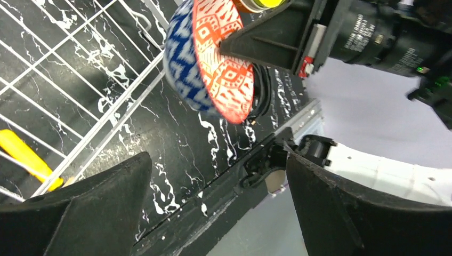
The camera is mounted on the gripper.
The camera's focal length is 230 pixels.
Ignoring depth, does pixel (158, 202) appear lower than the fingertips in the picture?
Yes.

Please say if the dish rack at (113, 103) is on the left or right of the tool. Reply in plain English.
In the photo, the dish rack at (113, 103) is found to the left of the gripper.

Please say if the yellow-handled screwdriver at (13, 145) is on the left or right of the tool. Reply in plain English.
In the photo, the yellow-handled screwdriver at (13, 145) is found to the left of the gripper.

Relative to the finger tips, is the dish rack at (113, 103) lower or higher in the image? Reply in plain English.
The dish rack at (113, 103) is higher in the image.

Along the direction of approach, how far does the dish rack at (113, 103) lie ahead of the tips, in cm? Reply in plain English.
The axial distance from the jaws to the dish rack at (113, 103) is 15.4 centimetres.

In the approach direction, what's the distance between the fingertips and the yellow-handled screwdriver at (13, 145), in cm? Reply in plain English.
Along where the gripper points, the separation between its tips and the yellow-handled screwdriver at (13, 145) is 6.0 centimetres.

